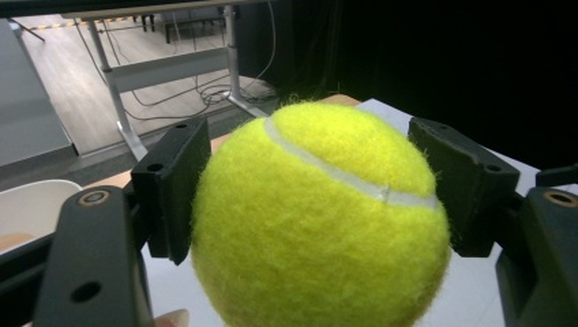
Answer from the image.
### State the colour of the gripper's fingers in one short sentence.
The gripper's fingers are black.

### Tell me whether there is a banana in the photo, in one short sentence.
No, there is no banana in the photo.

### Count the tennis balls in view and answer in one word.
One

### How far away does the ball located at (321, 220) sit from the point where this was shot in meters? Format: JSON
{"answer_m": 0.05}

